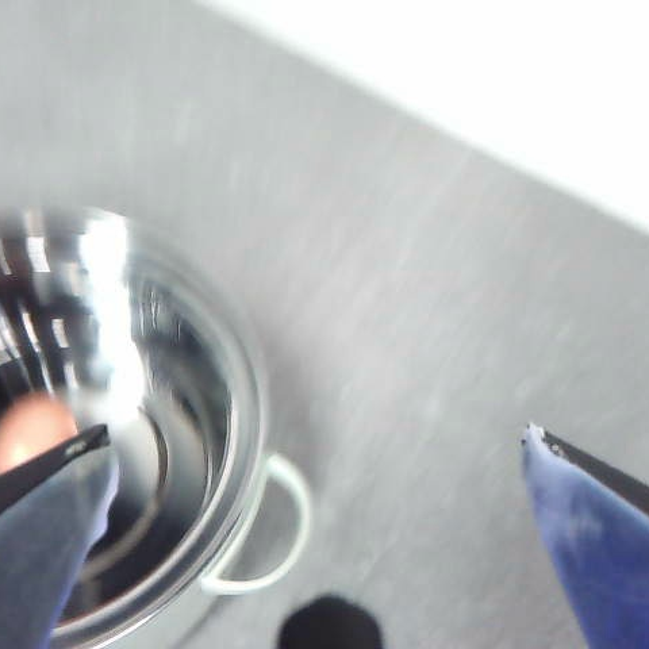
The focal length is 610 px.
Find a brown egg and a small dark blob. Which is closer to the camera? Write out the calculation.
Brown egg: pixel (29, 430), depth ≈ 34.8 cm
Small dark blob: pixel (329, 623), depth ≈ 40.4 cm
Comparison: 34.8 < 40.4
Closer: brown egg
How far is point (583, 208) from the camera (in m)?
0.670
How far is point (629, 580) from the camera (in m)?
0.084
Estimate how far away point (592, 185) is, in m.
0.672
